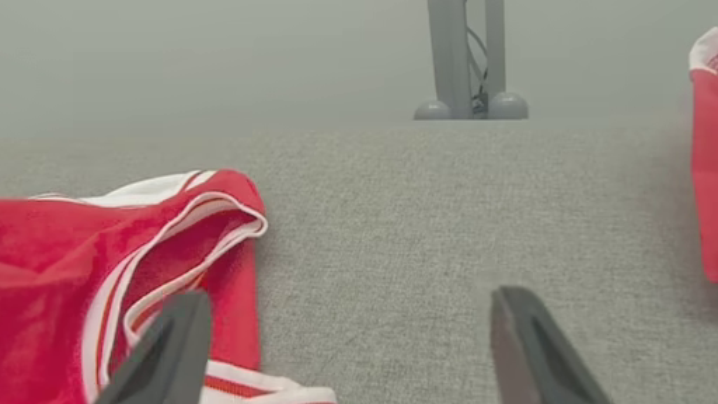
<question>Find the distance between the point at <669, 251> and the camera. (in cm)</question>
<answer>26.4 centimeters</answer>
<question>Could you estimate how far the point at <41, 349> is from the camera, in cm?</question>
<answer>22.7 centimeters</answer>
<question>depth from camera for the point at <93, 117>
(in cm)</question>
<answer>82.8 centimeters</answer>
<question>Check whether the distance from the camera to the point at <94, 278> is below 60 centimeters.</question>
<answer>yes</answer>
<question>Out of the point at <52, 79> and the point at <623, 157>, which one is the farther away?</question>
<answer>the point at <52, 79></answer>
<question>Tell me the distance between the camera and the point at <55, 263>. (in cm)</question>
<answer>25.7 centimeters</answer>
